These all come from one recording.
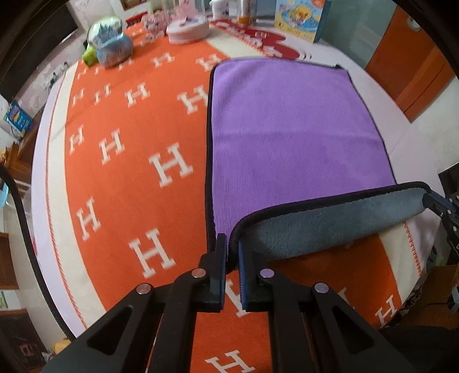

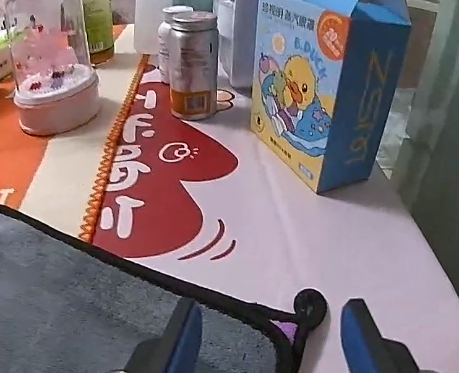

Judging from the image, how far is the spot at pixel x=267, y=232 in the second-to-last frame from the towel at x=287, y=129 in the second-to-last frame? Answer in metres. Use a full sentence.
The distance of the spot at pixel x=267, y=232 in the second-to-last frame from the towel at x=287, y=129 in the second-to-last frame is about 0.151 m.

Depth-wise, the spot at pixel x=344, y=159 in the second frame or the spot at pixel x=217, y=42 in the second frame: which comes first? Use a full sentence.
Between the spot at pixel x=217, y=42 in the second frame and the spot at pixel x=344, y=159 in the second frame, the nearer to the camera turns out to be the spot at pixel x=344, y=159 in the second frame.

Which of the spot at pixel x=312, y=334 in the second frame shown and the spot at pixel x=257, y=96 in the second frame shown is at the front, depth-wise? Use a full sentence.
Of the spot at pixel x=312, y=334 in the second frame shown and the spot at pixel x=257, y=96 in the second frame shown, the one in front from the camera's view is the spot at pixel x=312, y=334 in the second frame shown.

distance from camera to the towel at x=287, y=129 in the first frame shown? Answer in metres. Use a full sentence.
The distance between the lens and the towel at x=287, y=129 in the first frame shown is 0.210 m.

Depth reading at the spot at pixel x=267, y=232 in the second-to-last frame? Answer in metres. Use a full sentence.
Looking through the camera, the spot at pixel x=267, y=232 in the second-to-last frame is about 0.119 m away.

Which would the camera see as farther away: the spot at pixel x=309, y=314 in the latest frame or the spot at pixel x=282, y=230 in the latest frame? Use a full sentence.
From the camera's viewpoint, the farther of the spot at pixel x=309, y=314 in the latest frame and the spot at pixel x=282, y=230 in the latest frame is the spot at pixel x=282, y=230 in the latest frame.

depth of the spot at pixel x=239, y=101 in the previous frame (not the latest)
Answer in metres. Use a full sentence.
The camera sees the spot at pixel x=239, y=101 in the previous frame (not the latest) at a depth of 0.223 m.

